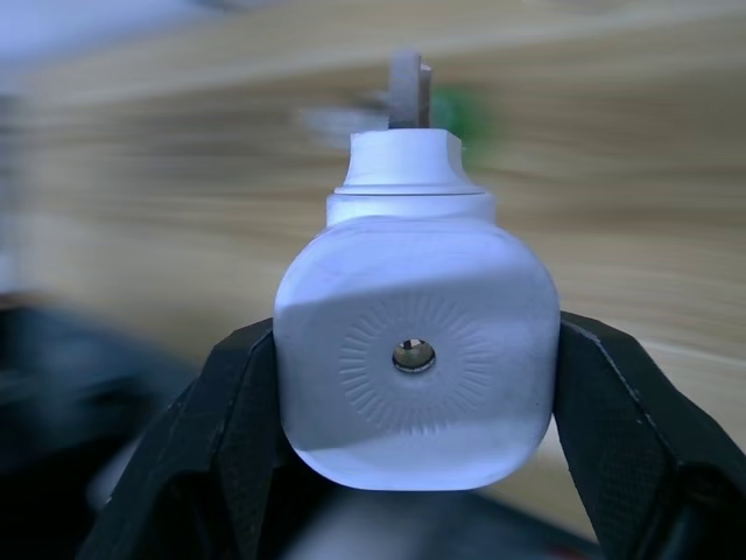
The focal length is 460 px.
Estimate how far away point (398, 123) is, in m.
0.10
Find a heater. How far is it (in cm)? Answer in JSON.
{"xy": [416, 370], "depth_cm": 9.1}
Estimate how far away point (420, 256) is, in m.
0.08
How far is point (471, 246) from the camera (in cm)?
8.2
